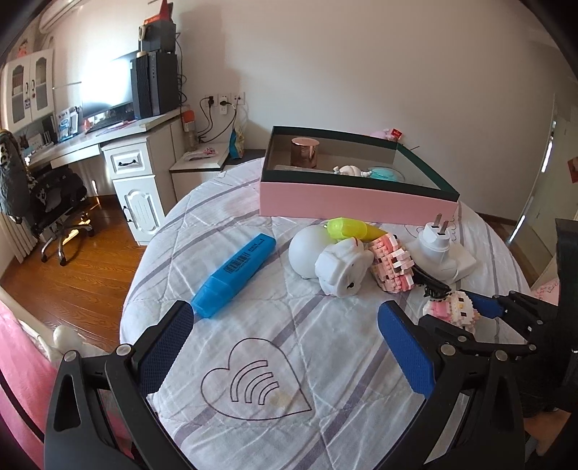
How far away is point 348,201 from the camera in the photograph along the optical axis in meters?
0.256

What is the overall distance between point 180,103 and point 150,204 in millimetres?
672

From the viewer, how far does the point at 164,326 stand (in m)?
0.081

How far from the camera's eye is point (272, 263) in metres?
0.209

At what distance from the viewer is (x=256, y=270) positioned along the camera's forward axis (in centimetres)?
19.7

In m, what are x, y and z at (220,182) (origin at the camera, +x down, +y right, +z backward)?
(-0.085, -0.098, -0.327)

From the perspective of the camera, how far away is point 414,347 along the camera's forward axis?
2.71 inches

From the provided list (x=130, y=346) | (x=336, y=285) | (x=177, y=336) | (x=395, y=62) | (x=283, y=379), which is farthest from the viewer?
(x=395, y=62)

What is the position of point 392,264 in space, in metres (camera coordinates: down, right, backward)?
(0.021, 0.088, -0.164)

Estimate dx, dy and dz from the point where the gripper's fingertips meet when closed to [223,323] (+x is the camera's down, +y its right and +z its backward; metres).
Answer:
(0.030, -0.046, -0.025)

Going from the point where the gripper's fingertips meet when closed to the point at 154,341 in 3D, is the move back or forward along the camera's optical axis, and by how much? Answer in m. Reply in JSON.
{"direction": "back", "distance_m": 0.060}

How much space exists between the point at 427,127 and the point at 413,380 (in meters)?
1.795

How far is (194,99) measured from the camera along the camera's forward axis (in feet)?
3.754

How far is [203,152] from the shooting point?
1113mm

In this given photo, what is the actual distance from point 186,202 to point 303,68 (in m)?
1.270

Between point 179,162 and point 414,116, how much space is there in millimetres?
1589

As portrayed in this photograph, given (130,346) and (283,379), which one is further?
(283,379)

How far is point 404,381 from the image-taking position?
0.119 m

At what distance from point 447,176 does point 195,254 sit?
6.750 feet

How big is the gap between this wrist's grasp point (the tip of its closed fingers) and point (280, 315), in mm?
44

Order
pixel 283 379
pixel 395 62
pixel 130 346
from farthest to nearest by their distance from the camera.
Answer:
pixel 395 62 > pixel 283 379 > pixel 130 346

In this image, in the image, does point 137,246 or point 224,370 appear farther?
point 137,246

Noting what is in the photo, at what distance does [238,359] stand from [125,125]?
123.4 cm

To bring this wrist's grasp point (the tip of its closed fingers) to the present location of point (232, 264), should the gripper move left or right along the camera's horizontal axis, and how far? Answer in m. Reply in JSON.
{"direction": "left", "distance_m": 0.044}

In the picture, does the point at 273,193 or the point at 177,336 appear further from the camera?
the point at 273,193

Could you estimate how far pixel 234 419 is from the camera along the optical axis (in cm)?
10.1

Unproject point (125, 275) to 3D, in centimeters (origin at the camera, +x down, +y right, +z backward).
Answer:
(21.5, -90.5, -102.9)
